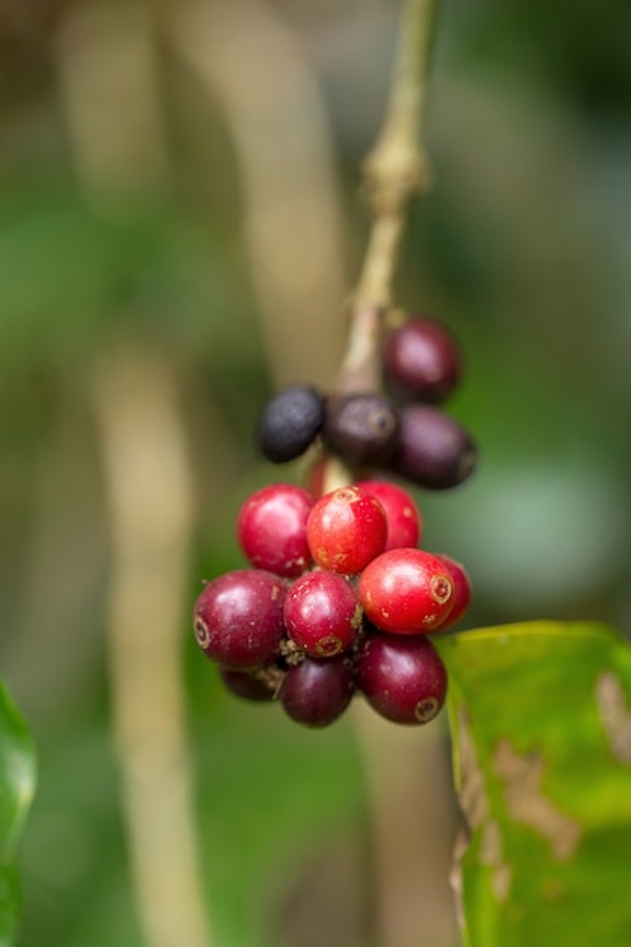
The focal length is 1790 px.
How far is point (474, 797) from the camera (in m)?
0.276
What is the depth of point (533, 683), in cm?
28.4
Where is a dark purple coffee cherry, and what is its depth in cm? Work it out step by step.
Pixel: (241, 617)
Edges: (226, 666), (257, 569)
Size in the image = sqrt((257 - 226)**2 + (666 - 569)**2) = 102 px
Physical size ~ 1.4 cm
Depth = focal length * physical size / size in the image = 1790 * 1.4 / 102 = 24.6 cm
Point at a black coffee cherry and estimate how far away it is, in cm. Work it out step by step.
Pixel: (433, 448)
Edges: (401, 409), (459, 483)
Size in the image = sqrt((459 - 401)**2 + (483 - 409)**2) = 94 px
Physical size ~ 1.5 cm
Depth = focal length * physical size / size in the image = 1790 * 1.5 / 94 = 28.6 cm
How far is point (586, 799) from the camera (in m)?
0.286
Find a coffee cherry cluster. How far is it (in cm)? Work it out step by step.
Pixel: (333, 604)
Edges: (203, 589), (454, 622)
Size in the image = sqrt((454 - 203)**2 + (622 - 589)**2) = 253 px
Physical size ~ 3.6 cm
Depth = focal length * physical size / size in the image = 1790 * 3.6 / 253 = 25.5 cm
